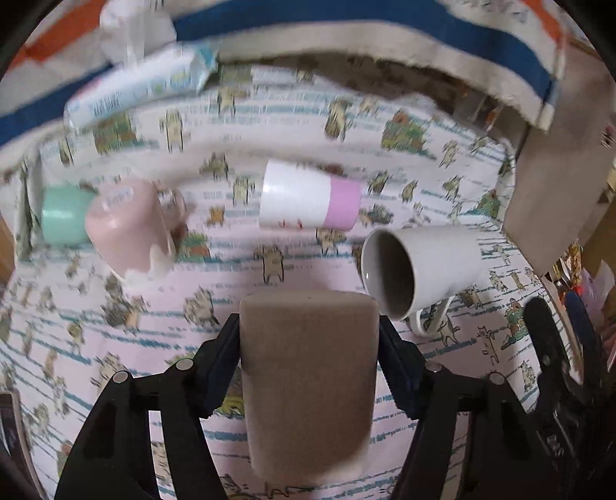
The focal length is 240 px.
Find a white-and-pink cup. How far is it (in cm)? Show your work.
Position in the image: (308, 196)
Opposite edges: (261, 192), (359, 211)
Span in the image = √((359 − 261)² + (211 − 192)²) = 100 px
Physical span ≈ 10.6 cm
Depth = focal length × physical span / span in the image = 240 × 10.6 / 100 = 25.4 cm
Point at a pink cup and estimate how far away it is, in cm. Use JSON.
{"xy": [127, 227], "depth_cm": 15.6}
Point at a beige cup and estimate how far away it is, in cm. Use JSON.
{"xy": [308, 381], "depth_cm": 8.6}
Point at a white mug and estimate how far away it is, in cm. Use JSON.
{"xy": [420, 265], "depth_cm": 16.9}
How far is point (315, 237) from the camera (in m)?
0.285
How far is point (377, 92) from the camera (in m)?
0.289
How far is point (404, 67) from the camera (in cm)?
32.7
